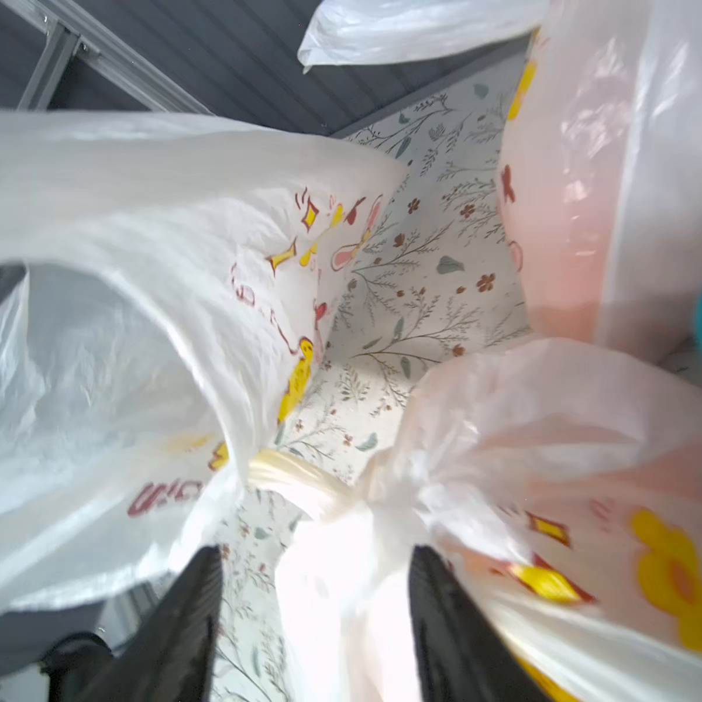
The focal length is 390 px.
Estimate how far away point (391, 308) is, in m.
0.414
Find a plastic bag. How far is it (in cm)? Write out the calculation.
Position in the image: (595, 493)
Endpoints: (534, 338), (537, 670)
Apparent size = sqrt((537 - 534)^2 + (670 - 338)^2) = 332 px
Actual size: about 11.4 cm
Depth = focal length * actual size / apparent size = 390 * 11.4 / 332 = 13.4 cm
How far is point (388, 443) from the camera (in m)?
0.363
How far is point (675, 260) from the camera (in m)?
0.179
